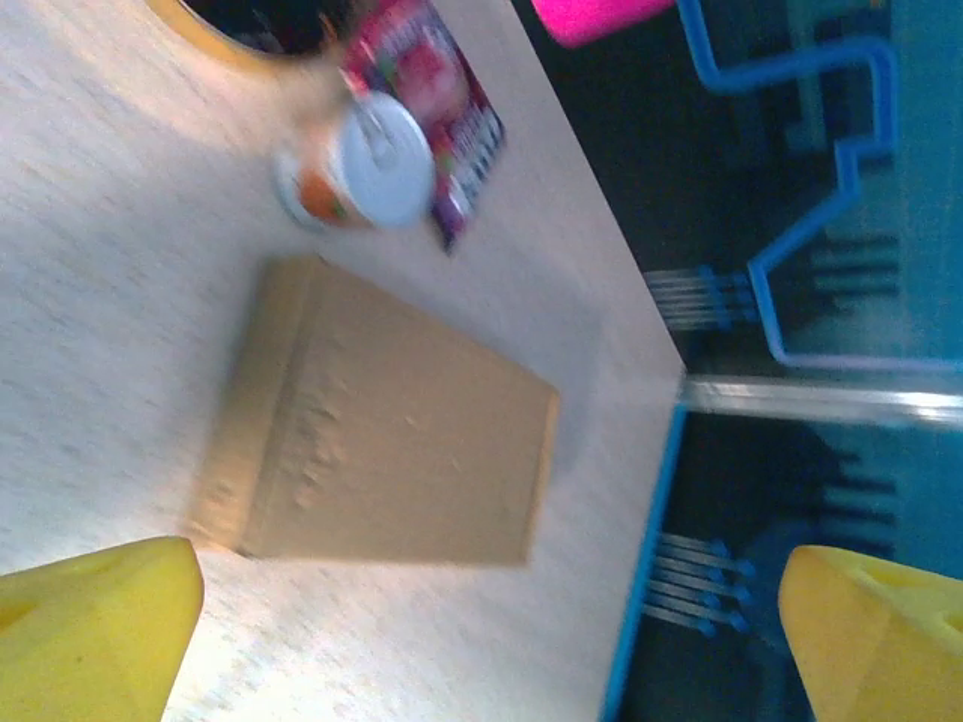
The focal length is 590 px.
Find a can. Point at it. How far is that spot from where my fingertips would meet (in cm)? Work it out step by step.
Where the fingertips would meet: pixel (489, 575), depth ≈ 9.3 cm
Can: pixel (355, 169), depth ≈ 32.4 cm
Ahead = object depth - fingertip depth = 32.4 - 9.3 = 23.1 cm
Right of the fingertips ≈ -7.1 cm
Down from the fingertips ≈ -14.0 cm
Straight-line distance = √(ahead² + right² + down²) = √(23.1² + (-7.1)² + (-14.0)²) = 27.9 cm
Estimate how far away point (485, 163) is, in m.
0.47
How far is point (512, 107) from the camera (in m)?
0.55
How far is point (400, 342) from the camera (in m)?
0.37
